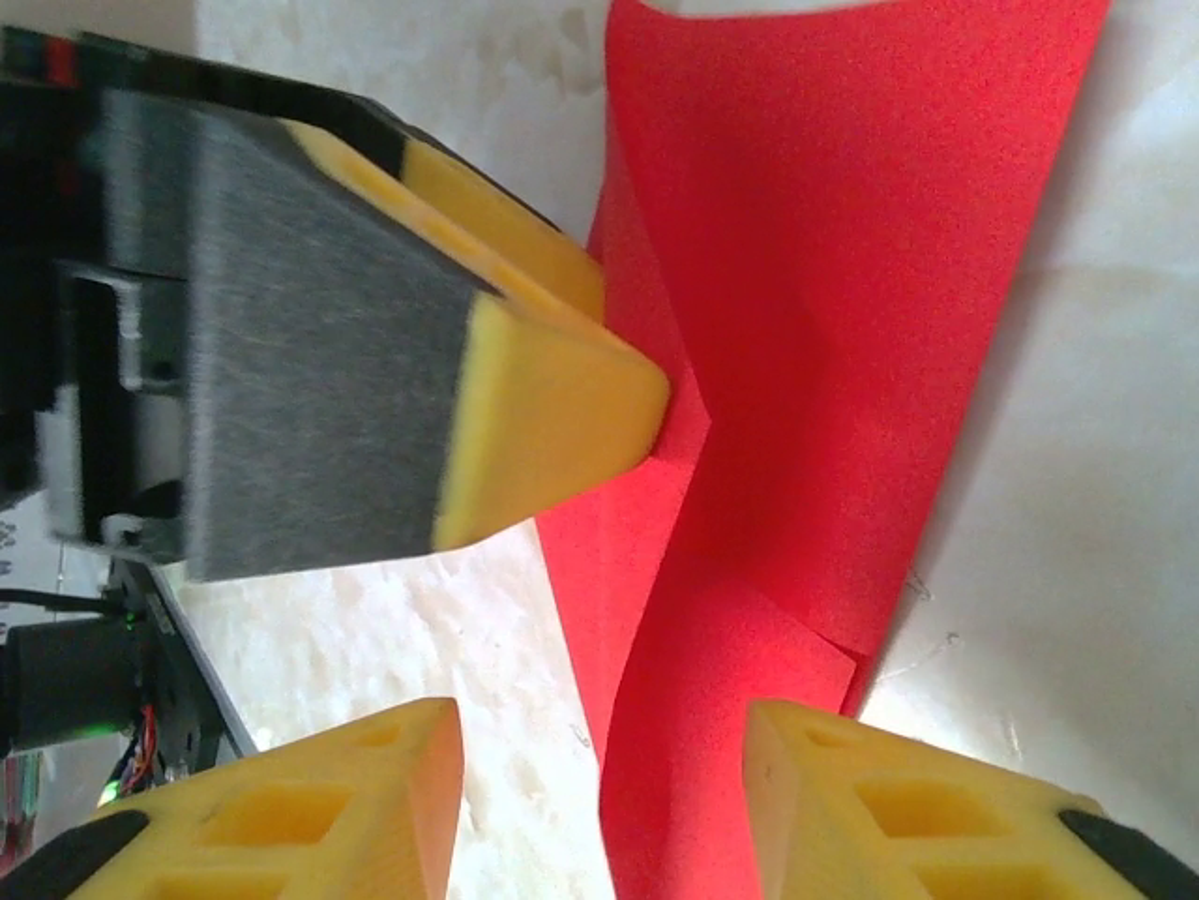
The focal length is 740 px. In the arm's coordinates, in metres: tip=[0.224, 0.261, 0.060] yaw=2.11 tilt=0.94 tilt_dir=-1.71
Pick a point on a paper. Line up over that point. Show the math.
Paper: at (843, 282)
Going straight down, the gripper lands at: (807, 678)
Gap right in the picture ~ 0.010 m
Gap up in the picture ~ 0.067 m
Picture right, in the arm's axes = (cos(yaw), sin(yaw)) = (cos(2.11), sin(2.11)) = (-0.513, 0.858)
Picture up, in the arm's axes = (-sin(yaw), cos(yaw)) = (-0.858, -0.513)
Move = gap right * picture right + gap up * picture up = 0.010 * (-0.513, 0.858) + 0.067 * (-0.858, -0.513) = (-0.063, -0.026) m
Goal = tip + move = (0.224, 0.261) + (-0.063, -0.026) = (0.161, 0.235) m
Length of the move = sqrt((-0.063)**2 + (-0.026)**2) = 0.068 m
Lined up before moving (within 0.02 m)? 0.068 >= 0.02, so no
